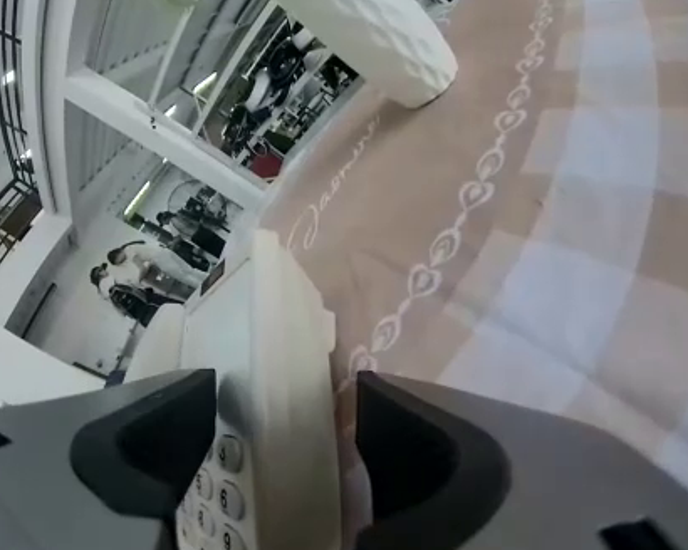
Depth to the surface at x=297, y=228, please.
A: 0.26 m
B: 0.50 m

A: 0.26 m

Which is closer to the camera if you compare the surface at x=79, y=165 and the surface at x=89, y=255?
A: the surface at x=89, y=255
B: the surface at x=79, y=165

B: the surface at x=79, y=165

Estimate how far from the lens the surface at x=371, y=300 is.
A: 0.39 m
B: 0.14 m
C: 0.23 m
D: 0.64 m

B: 0.14 m

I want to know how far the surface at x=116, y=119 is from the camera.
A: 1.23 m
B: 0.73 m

A: 1.23 m

